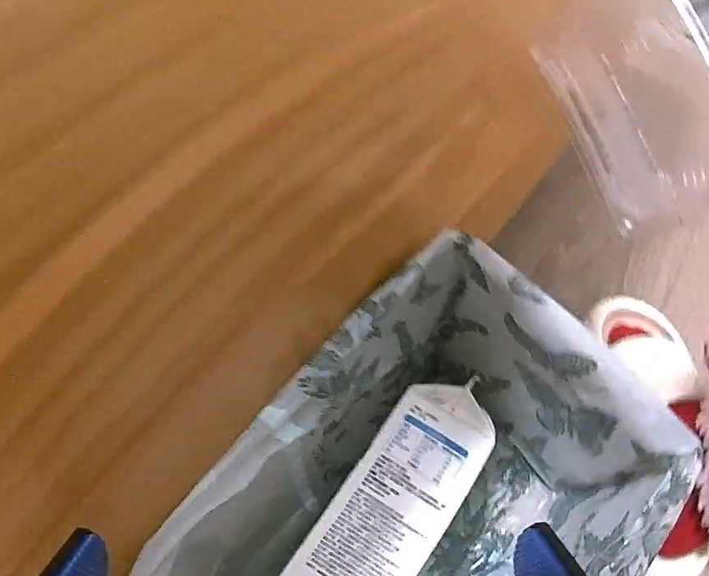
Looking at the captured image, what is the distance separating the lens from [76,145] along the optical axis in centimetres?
11.4

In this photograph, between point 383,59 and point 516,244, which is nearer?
point 383,59

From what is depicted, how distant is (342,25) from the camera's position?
6.88 inches

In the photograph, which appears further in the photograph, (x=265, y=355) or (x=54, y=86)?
(x=265, y=355)

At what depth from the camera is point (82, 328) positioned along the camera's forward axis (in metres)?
0.142

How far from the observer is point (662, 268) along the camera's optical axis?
0.476 metres

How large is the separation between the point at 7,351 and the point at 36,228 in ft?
0.122

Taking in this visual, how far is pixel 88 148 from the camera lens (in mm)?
118

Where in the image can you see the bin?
(630, 414)

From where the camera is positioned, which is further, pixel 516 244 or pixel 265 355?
pixel 516 244

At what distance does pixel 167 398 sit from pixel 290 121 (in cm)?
11.9

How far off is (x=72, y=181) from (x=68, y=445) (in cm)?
9.7

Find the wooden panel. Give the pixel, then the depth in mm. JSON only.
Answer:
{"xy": [151, 167], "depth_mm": 139}

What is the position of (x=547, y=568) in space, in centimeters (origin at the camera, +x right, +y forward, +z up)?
(4.2, 9.0, -5.7)

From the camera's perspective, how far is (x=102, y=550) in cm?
9.3

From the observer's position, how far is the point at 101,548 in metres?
0.092

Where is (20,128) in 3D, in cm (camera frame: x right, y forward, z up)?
(-7.7, 9.9, 4.3)

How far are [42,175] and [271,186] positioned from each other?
9.1 cm

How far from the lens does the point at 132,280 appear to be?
15.3 cm
